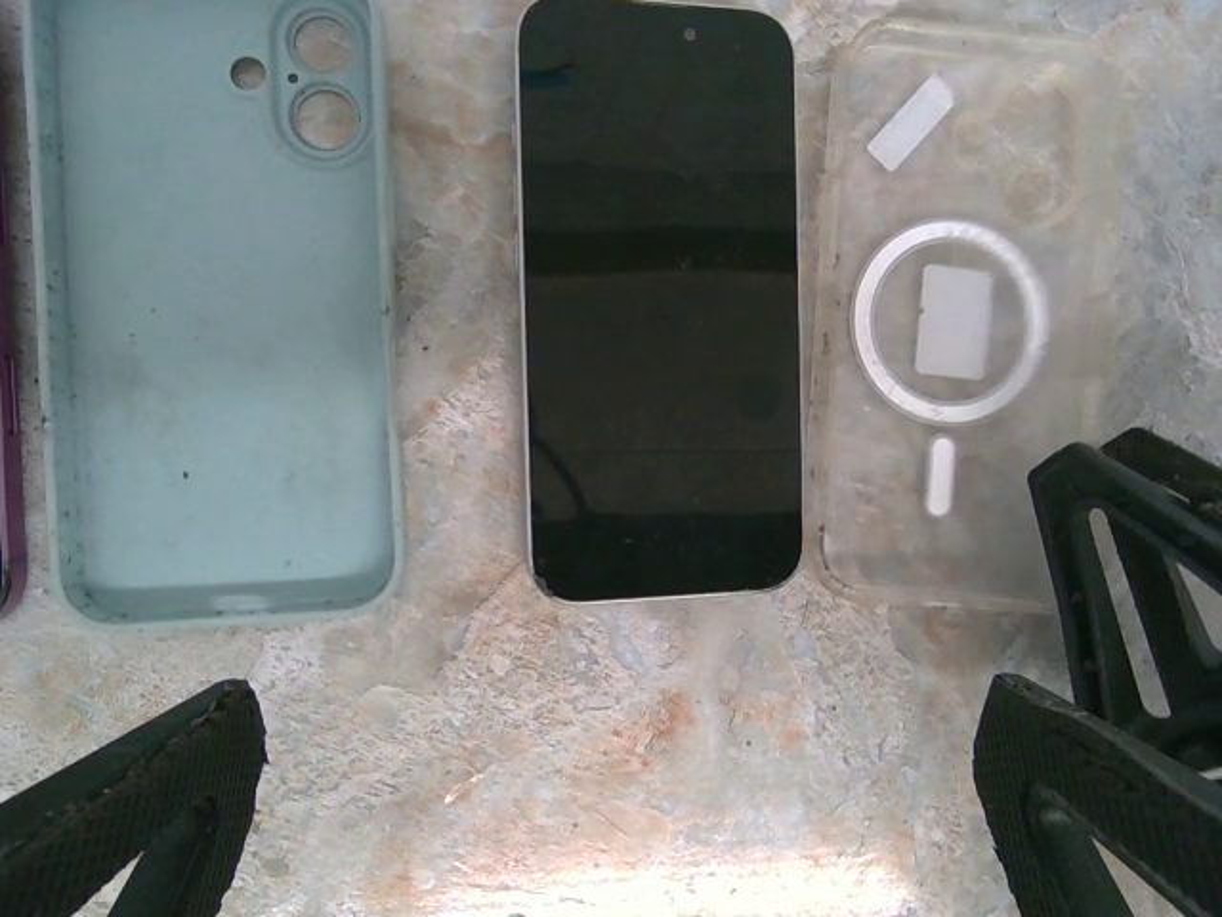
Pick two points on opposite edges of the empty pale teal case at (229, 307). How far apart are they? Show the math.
Physical span ≈ 7.6 cm
Opposite edges: (39, 317), (392, 299)
Span in pixels = √((392 − 39)² + (317 − 299)²) = 353 px
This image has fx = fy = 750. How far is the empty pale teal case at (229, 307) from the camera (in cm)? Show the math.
Depth = focal length × physical span / span in pixels = 750 × 7.6 / 353 = 16.1 cm
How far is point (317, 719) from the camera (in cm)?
17.7
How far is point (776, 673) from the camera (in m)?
0.198
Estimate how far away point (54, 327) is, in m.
0.165
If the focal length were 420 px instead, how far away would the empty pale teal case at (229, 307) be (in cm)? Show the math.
Depth = focal length × physical span / span in pixels = 420 × 7.6 / 353 = 9.0 cm
